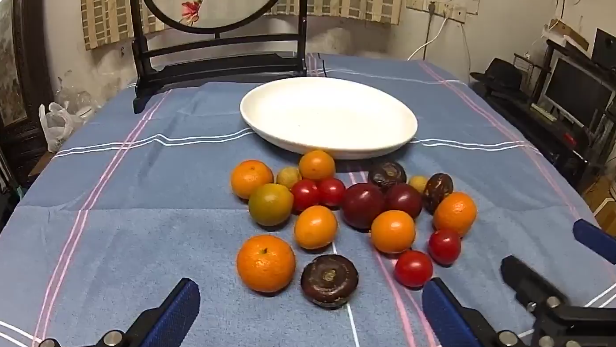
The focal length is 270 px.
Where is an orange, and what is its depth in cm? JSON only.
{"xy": [266, 258], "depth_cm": 18.5}
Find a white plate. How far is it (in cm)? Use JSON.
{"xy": [352, 121], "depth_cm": 39.9}
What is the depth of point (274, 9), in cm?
92.1
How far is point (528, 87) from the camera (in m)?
1.045
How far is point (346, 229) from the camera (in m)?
0.250
